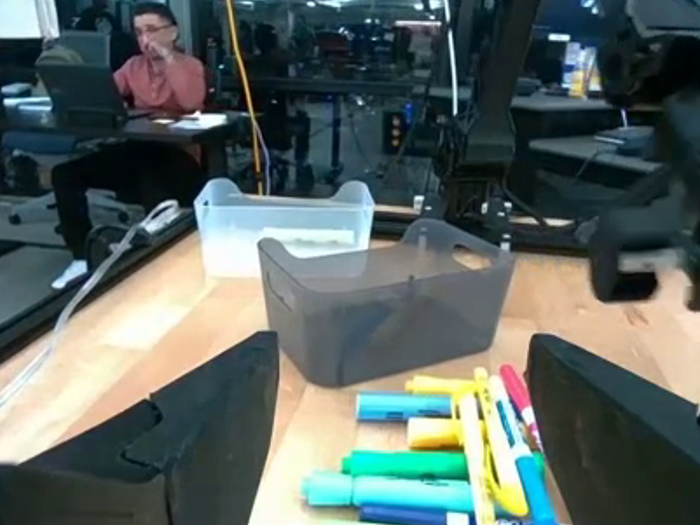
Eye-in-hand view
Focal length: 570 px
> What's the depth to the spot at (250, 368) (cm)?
8.6
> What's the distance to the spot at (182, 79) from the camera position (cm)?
244.2
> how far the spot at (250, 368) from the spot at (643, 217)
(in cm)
27.0
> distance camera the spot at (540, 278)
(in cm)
66.4
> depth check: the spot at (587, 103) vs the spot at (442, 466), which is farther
spot at (587, 103)
